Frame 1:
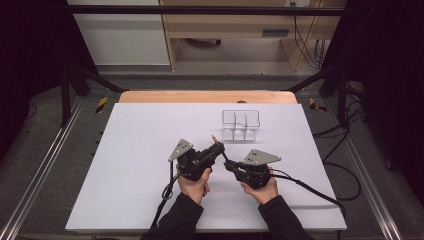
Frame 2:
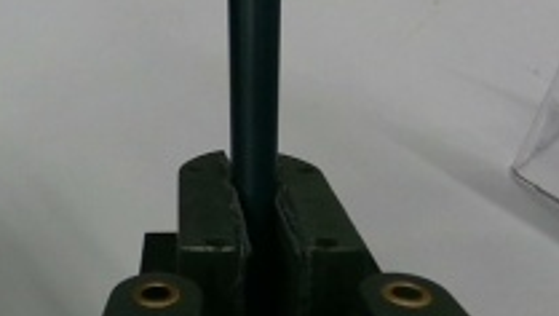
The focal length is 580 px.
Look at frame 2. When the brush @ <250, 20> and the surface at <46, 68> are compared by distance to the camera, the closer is the brush @ <250, 20>.
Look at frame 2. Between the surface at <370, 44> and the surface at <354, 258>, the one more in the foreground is the surface at <354, 258>.
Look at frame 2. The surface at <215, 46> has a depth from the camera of 306 millimeters.
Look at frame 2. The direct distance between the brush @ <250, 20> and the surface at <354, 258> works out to 34 millimeters.
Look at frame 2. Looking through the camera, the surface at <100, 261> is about 203 millimeters away.
